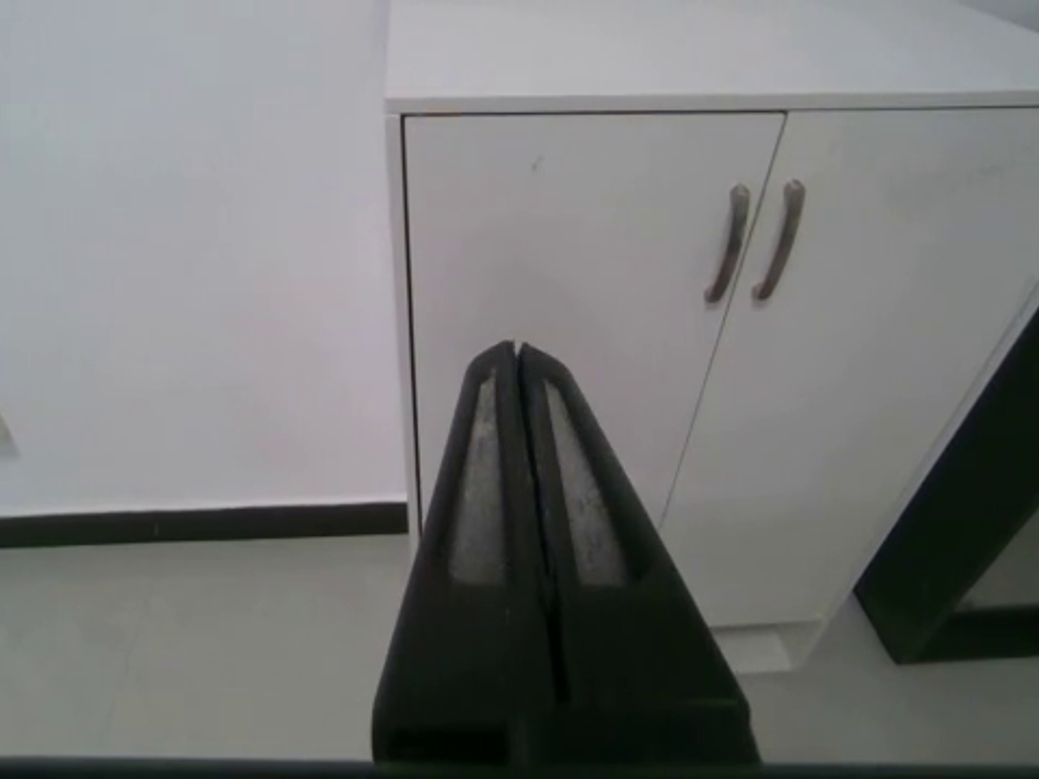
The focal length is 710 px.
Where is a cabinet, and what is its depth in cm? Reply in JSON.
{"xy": [592, 282], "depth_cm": 43.2}
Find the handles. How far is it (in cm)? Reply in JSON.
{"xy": [784, 247], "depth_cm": 42.5}
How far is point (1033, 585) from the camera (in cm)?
74.1
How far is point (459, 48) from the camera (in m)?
0.40
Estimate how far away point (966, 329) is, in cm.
48.4
